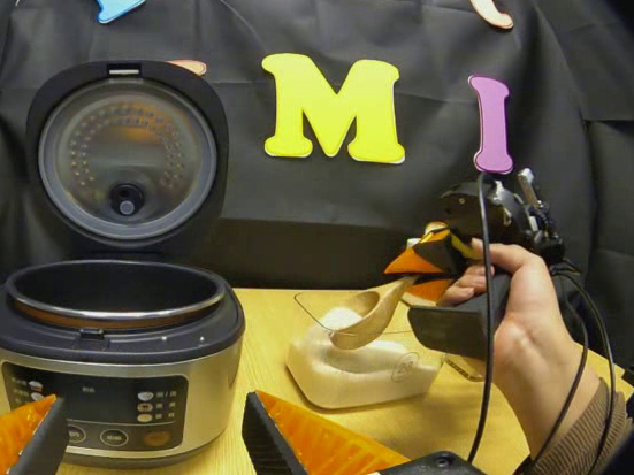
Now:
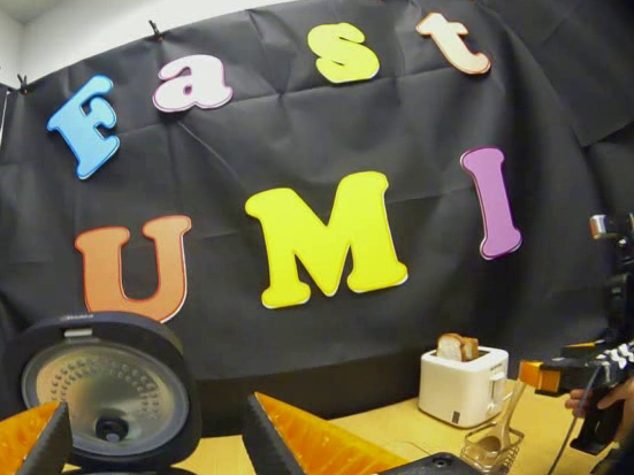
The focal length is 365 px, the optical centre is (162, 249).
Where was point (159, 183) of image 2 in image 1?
[180, 33]
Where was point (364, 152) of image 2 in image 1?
[381, 47]
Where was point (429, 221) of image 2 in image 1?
[431, 119]
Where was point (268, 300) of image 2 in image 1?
[271, 147]
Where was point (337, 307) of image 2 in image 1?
[335, 170]
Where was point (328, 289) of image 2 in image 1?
[329, 149]
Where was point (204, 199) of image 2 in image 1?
[222, 51]
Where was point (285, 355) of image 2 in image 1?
[280, 204]
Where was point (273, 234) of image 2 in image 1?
[284, 90]
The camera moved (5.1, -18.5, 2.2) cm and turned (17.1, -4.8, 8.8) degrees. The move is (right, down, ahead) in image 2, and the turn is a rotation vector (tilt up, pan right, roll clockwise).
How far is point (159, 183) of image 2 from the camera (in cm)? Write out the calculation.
In image 1: (180, 33)
Lens distortion: too large to triangulate
Depth ≈ 91.6 cm
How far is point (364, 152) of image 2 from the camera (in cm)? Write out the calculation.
In image 1: (381, 47)
Lens distortion: too large to triangulate
Depth ≈ 72.1 cm
